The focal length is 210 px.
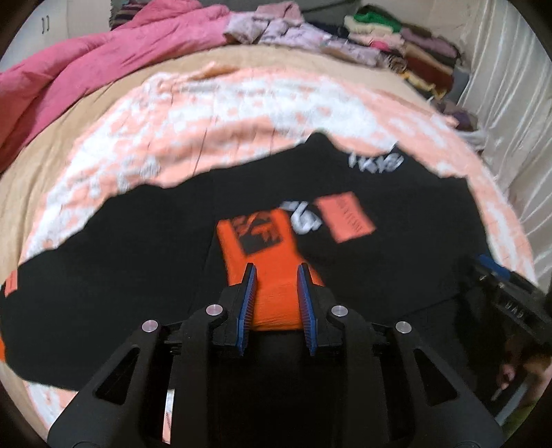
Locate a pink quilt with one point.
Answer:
(86, 69)

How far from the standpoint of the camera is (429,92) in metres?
1.107

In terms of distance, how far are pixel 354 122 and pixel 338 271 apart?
0.269 m

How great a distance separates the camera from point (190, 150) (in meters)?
0.203

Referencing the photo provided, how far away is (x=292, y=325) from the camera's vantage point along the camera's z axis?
0.120m

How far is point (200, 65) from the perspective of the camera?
0.428m

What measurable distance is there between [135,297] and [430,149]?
1.608ft

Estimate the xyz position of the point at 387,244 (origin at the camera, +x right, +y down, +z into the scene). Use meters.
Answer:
(0.096, 0.021, 0.165)

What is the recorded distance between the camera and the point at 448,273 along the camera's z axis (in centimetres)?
15.8

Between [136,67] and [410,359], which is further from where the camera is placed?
[136,67]

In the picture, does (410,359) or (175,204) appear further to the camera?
(175,204)

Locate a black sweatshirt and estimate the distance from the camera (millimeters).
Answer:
(137, 258), 125 millimeters

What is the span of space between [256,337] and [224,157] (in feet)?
0.573

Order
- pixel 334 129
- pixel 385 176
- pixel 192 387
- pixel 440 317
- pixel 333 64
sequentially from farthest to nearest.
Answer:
pixel 333 64, pixel 334 129, pixel 385 176, pixel 440 317, pixel 192 387

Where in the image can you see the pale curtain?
(510, 103)

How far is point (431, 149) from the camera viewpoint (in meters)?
0.323

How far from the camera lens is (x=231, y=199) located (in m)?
0.170

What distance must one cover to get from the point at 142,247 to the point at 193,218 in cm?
4.5

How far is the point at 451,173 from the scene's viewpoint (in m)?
0.289

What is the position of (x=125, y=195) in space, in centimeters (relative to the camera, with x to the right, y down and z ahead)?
(-11.6, -1.8, 13.3)
